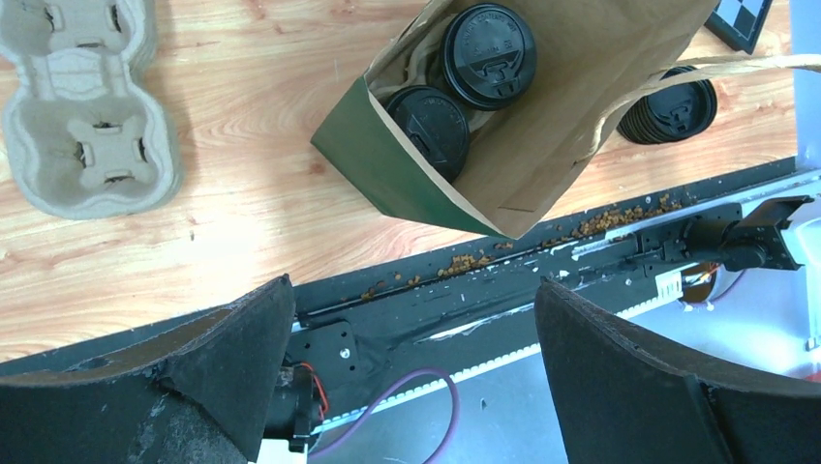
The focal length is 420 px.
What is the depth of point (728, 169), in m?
0.630
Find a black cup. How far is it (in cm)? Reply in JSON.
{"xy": [483, 68], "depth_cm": 36.1}
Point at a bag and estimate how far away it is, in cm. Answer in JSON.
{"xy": [611, 43], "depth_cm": 31.8}
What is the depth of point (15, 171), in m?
0.300
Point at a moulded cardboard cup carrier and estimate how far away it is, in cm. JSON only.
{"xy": [89, 132], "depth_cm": 34.5}
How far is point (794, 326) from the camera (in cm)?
70.3
